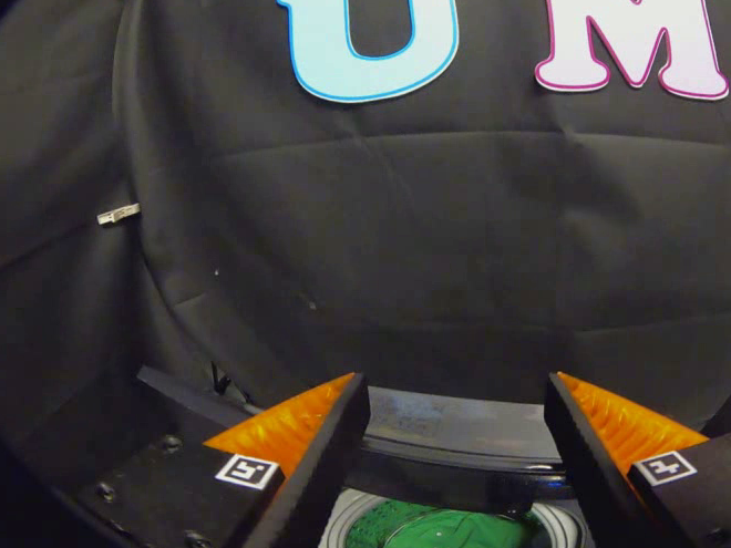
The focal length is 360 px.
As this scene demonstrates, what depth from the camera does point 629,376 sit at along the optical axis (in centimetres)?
57.8

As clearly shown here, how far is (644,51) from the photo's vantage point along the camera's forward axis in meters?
0.317

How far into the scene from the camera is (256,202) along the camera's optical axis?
0.647m

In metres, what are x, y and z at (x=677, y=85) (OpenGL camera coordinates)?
(0.451, 0.329, -0.321)

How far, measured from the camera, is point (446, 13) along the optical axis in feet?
1.296

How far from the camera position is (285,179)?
0.607 meters

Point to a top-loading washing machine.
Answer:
(450, 427)

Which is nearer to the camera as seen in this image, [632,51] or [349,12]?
[632,51]

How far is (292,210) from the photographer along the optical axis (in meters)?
0.630

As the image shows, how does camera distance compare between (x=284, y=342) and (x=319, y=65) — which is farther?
(x=284, y=342)

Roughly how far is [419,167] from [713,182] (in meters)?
0.502

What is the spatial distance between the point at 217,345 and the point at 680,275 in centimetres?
105.4

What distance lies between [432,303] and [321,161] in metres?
0.339

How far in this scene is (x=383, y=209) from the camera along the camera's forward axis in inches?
22.72

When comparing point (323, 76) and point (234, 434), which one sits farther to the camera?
point (323, 76)

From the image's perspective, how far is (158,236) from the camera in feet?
2.485

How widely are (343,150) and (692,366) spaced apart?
0.867m

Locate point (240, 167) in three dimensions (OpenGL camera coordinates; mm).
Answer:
(-242, 214, -624)
